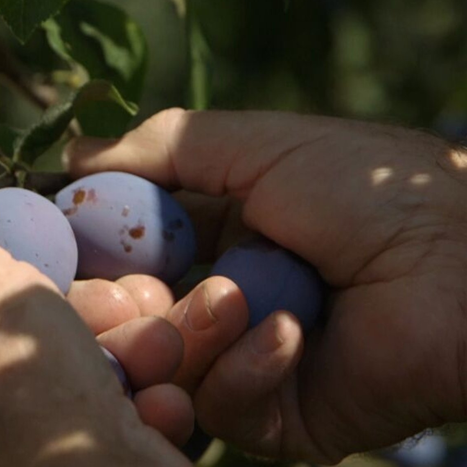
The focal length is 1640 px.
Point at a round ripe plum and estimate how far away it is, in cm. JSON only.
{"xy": [127, 227], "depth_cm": 46.5}
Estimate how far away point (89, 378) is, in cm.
37.5
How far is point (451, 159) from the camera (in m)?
0.494
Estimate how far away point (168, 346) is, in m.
0.426
